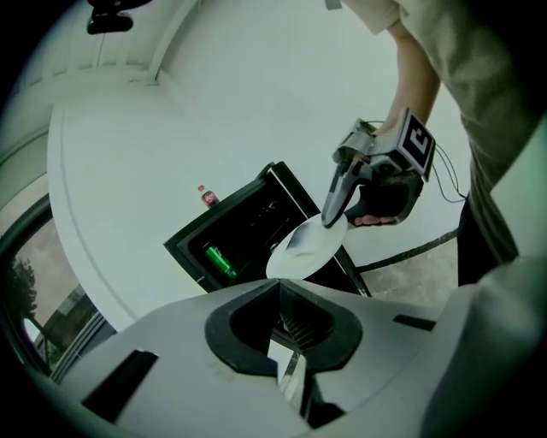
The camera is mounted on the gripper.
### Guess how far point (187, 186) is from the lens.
Approx. 0.631 meters

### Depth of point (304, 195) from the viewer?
Approx. 0.413 meters

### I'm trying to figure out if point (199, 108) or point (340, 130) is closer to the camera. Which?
Point (340, 130)

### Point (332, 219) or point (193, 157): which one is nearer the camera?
Point (332, 219)

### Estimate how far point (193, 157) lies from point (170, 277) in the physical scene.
Approx. 0.704 meters

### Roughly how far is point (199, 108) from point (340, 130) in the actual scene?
Approx. 1.005 meters

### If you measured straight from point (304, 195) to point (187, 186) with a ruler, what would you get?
Approx. 0.637 meters

